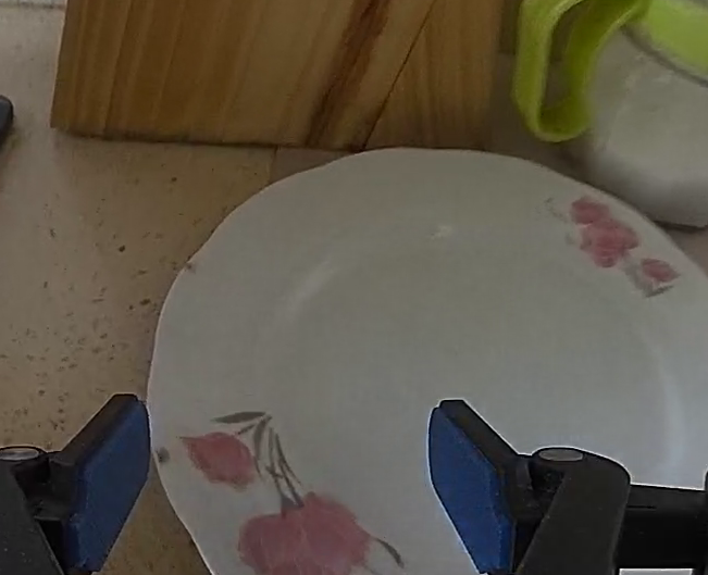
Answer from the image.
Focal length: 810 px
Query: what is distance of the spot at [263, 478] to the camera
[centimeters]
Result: It's about 19.1 centimeters away.
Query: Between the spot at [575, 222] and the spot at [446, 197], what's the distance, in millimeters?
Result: approx 44 millimeters
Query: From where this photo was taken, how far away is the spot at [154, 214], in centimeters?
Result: Looks like 25.8 centimeters.
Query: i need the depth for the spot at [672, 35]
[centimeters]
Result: Around 22.9 centimeters.
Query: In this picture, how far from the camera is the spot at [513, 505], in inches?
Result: About 4.2 inches.
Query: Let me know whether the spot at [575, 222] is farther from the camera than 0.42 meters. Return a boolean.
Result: False
